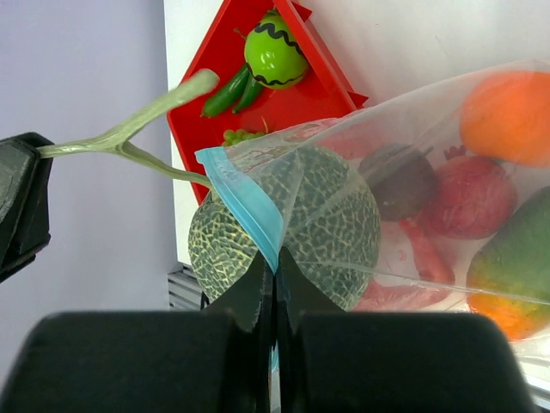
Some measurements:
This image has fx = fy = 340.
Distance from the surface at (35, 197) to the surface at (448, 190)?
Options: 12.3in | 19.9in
12.3in
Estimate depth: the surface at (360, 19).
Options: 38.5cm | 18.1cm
38.5cm
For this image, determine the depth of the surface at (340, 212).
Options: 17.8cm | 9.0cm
17.8cm
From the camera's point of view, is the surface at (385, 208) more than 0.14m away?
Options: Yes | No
Yes
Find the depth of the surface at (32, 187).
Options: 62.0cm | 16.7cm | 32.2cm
16.7cm
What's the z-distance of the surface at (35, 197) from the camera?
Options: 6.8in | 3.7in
6.8in
